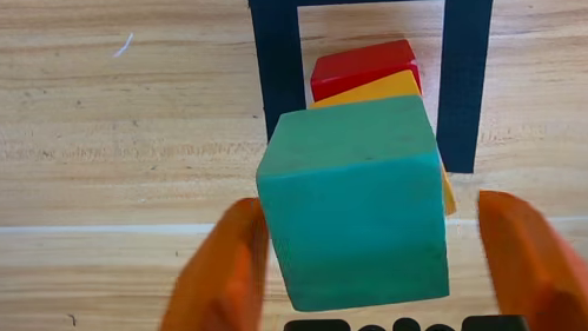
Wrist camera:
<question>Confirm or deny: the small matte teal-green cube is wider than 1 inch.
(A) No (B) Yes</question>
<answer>(B)</answer>
